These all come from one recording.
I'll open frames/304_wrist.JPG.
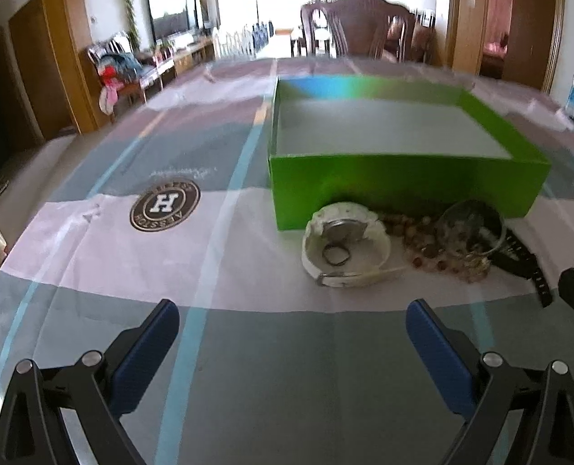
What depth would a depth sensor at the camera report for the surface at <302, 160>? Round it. Roughly 0.19m from the viewpoint.
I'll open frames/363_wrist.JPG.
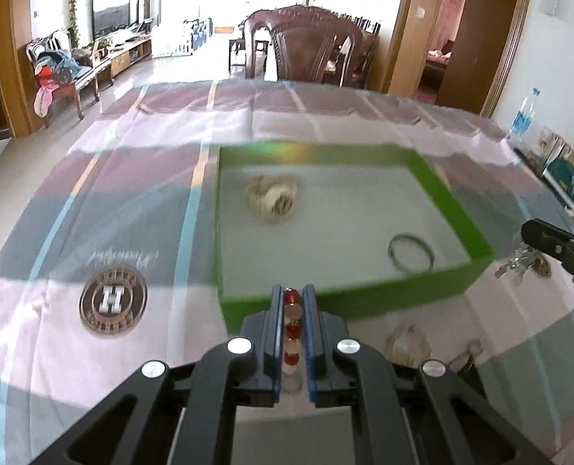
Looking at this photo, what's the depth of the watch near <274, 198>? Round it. The depth is 0.31m.
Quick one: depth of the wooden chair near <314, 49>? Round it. I'd estimate 0.88m.
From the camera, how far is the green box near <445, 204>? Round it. Looks like 0.31m.
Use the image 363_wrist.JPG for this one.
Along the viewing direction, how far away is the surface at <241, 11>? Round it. 4.08m.
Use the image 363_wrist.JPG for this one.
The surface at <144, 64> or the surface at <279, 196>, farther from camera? The more distant is the surface at <144, 64>.
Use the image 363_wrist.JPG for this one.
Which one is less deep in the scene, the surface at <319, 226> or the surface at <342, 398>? Going with the surface at <342, 398>.
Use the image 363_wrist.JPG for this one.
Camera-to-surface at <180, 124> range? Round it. About 0.48m.
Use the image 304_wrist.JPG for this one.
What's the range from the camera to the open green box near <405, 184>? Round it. 0.20m, roughly.
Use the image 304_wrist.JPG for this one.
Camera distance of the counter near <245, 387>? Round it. Roughly 0.15m.
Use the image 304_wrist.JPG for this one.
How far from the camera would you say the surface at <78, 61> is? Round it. It's about 1.89m away.
